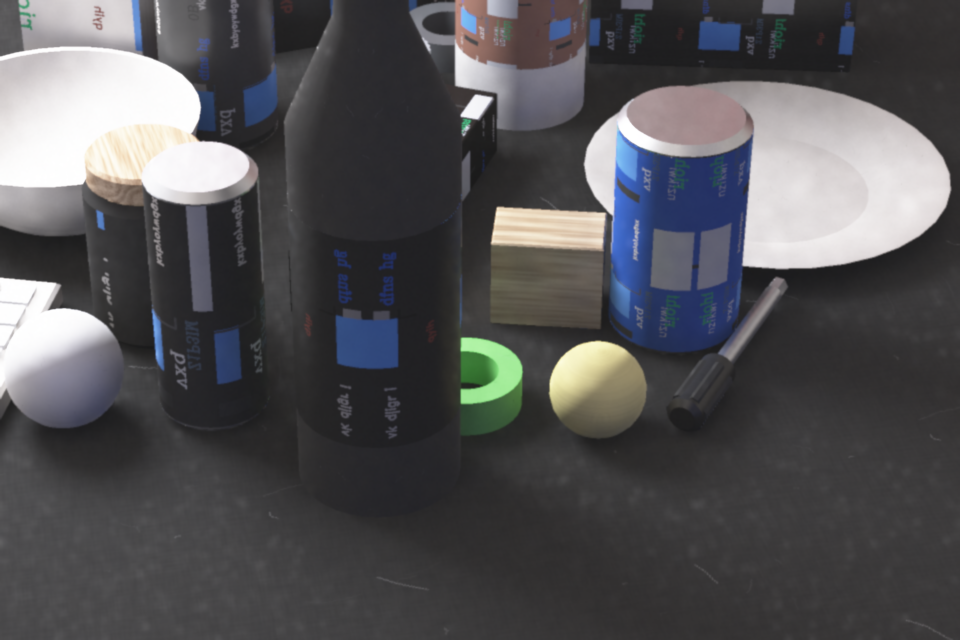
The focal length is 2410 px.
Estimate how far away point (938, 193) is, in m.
1.312
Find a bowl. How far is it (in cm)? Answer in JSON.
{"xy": [67, 119], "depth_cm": 136.1}
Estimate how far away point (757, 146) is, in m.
1.375
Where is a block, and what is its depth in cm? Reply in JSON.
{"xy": [548, 268], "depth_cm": 121.0}
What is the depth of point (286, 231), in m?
1.303
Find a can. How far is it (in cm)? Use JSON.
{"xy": [679, 219], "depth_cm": 116.0}
